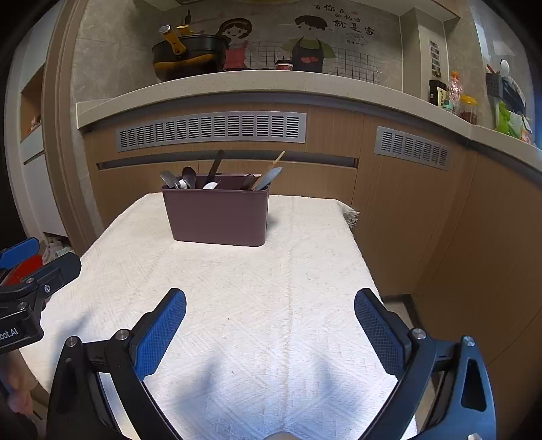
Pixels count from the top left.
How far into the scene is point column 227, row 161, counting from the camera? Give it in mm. The camera is 541 millimeters from point column 227, row 161.
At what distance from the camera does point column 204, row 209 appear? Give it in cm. Its depth is about 33.3 centimeters.
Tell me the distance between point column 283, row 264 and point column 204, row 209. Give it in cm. roughly 15.7 centimeters
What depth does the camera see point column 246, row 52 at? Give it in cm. It's roughly 77.2 centimeters from the lens.
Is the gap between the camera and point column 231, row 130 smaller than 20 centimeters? no
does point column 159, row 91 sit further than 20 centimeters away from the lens yes
